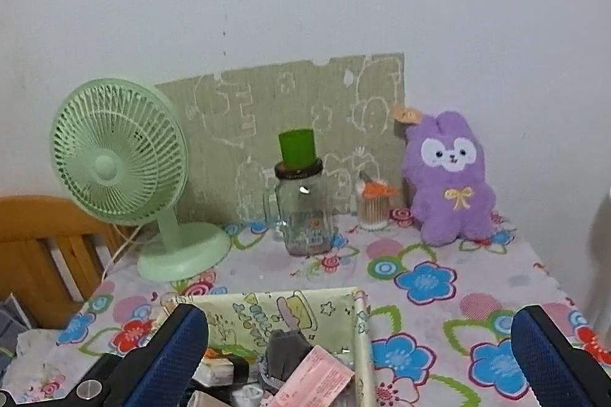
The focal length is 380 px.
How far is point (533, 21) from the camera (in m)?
0.590
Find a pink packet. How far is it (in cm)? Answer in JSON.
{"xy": [322, 376], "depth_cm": 28.1}
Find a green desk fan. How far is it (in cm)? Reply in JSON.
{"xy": [115, 142], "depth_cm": 40.5}
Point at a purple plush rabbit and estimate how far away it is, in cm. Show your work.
Location: (445, 159)
Edge pixels: (413, 186), (484, 170)
Size in the image = √((484 − 413)² + (186 − 170)²) = 73 px
True size ≈ 11.9 cm
Distance from the camera = focal length × true size ÷ size in the image = 380 × 11.9 ÷ 73 = 61.9 cm
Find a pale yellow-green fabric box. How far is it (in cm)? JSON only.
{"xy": [332, 317], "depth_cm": 35.0}
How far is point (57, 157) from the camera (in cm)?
41.4
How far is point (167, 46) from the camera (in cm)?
57.2
